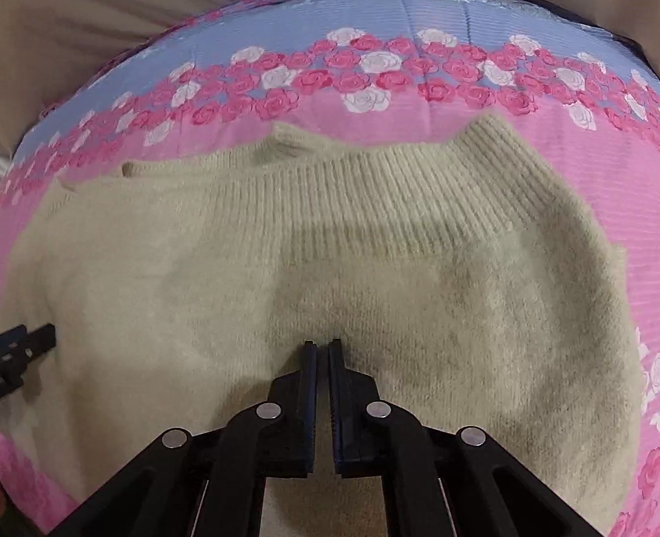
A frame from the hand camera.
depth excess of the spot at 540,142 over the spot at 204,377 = 4 cm
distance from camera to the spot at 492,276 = 12 cm
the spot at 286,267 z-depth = 14 cm
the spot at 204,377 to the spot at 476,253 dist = 13 cm
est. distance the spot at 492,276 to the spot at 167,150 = 26 cm
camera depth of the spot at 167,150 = 22 cm
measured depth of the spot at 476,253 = 13 cm
